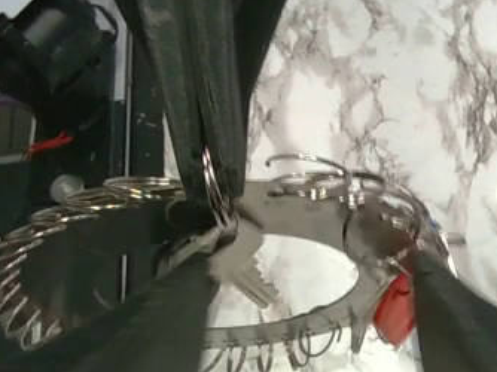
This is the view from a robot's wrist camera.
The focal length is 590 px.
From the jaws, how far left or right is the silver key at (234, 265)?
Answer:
Roughly 1.9 cm to the left for the silver key at (234, 265).
